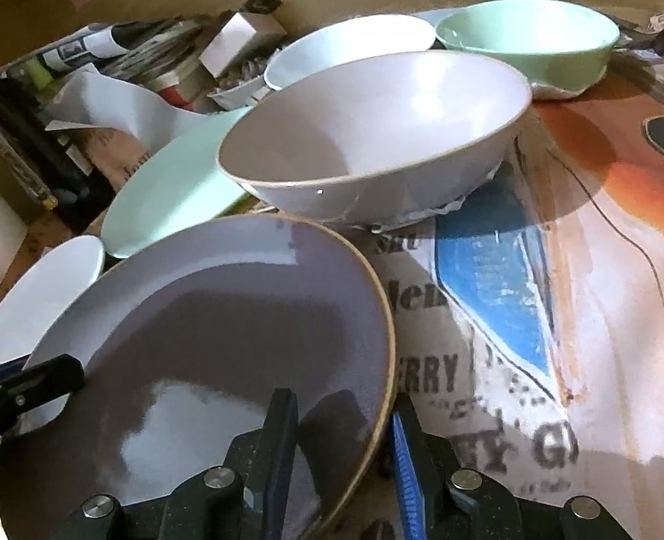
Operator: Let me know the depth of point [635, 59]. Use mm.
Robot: approx. 241 millimeters
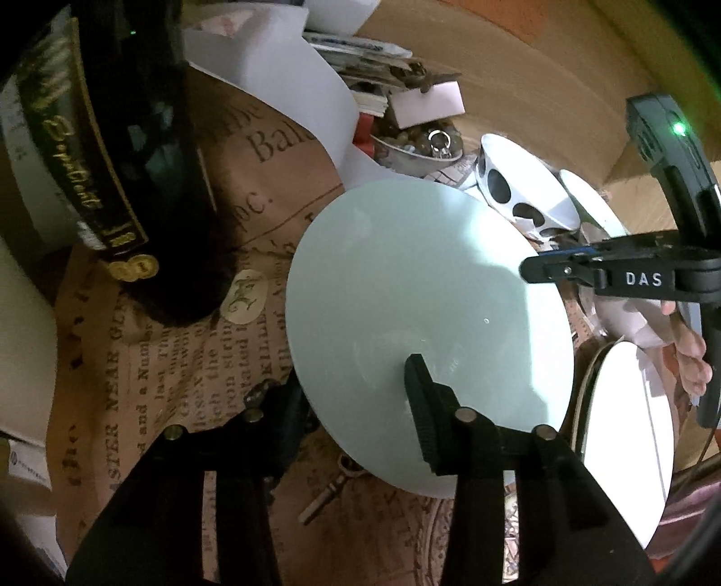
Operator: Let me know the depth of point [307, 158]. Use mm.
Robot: approx. 138 millimeters
